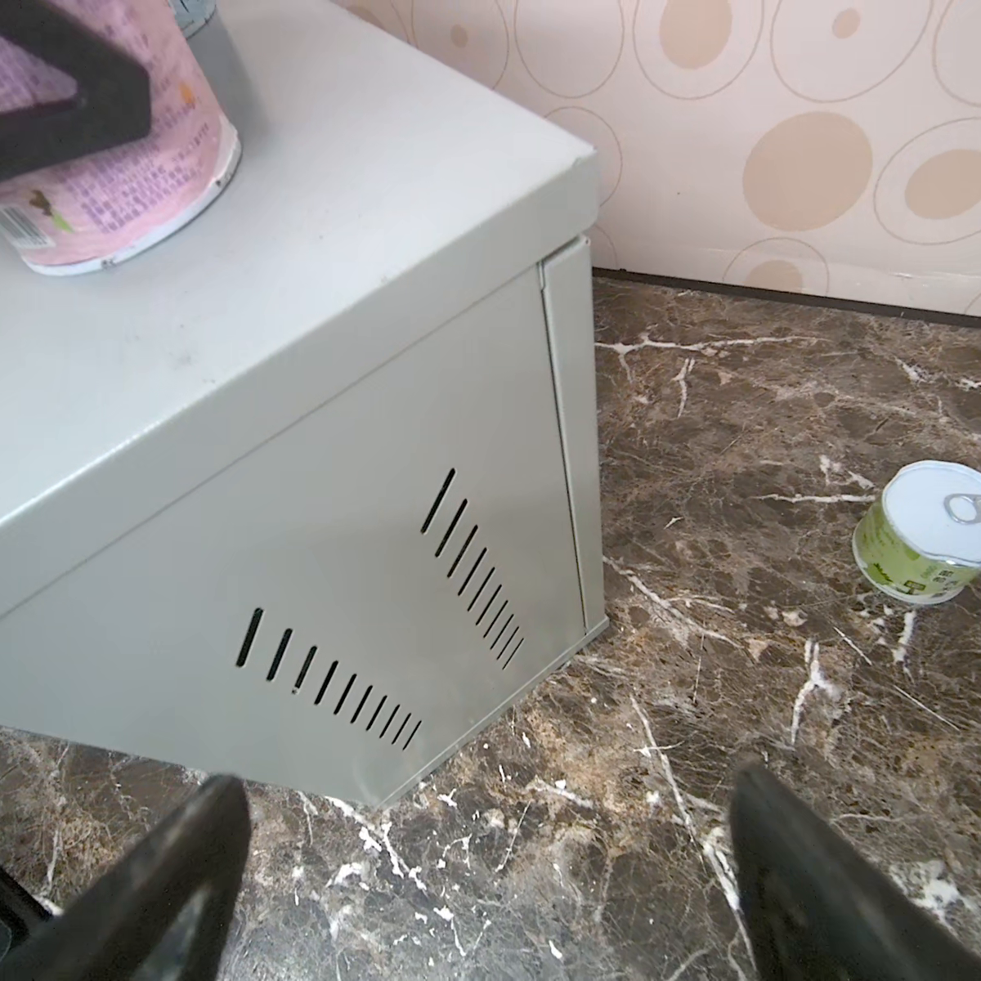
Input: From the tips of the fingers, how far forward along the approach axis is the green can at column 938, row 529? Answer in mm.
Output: 245 millimeters forward.
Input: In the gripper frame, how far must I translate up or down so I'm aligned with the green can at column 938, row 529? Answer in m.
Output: It's 0.099 meters down in the gripper's frame.
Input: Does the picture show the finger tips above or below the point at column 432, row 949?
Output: The finger tips appear above the point at column 432, row 949 in the picture.
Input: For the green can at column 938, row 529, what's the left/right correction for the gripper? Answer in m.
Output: It comes to 0.299 meters to the right.
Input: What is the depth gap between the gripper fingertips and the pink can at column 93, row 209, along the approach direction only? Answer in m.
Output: Looks like 0.098 meters.
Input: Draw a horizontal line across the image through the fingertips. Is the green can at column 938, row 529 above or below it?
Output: The green can at column 938, row 529 appears above the fingertips in the image.
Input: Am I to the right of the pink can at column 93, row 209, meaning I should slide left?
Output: yep
